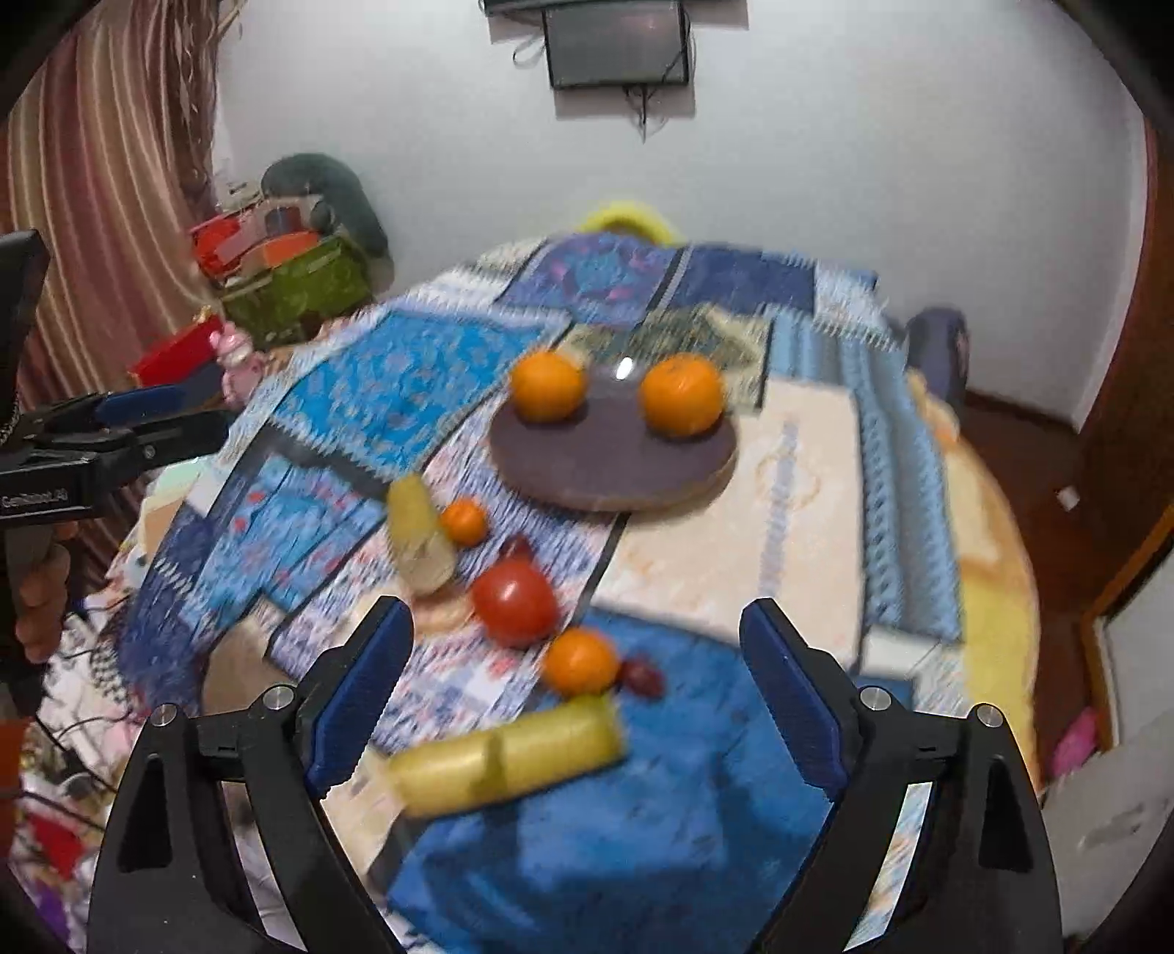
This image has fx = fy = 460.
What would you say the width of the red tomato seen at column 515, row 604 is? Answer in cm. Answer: about 4.0 centimetres
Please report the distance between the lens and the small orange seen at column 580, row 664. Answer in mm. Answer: about 202 millimetres
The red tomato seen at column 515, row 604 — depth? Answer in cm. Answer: about 22.2 centimetres
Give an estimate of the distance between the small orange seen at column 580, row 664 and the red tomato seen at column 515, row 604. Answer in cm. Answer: about 4.5 centimetres
